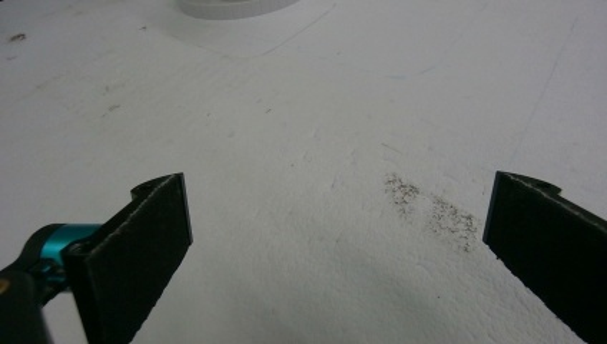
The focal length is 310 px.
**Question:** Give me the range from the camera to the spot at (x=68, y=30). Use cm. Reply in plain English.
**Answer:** Measured from the camera, the spot at (x=68, y=30) is 35.9cm away.

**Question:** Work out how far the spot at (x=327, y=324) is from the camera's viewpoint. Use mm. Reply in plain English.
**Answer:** The spot at (x=327, y=324) appears at a camera distance of 127mm.

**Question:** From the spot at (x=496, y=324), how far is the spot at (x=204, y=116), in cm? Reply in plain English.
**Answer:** As the crow flies, the spot at (x=496, y=324) to the spot at (x=204, y=116) is 20.6cm.

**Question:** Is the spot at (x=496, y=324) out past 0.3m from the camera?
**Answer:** No.

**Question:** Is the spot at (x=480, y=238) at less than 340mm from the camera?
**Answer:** Yes.

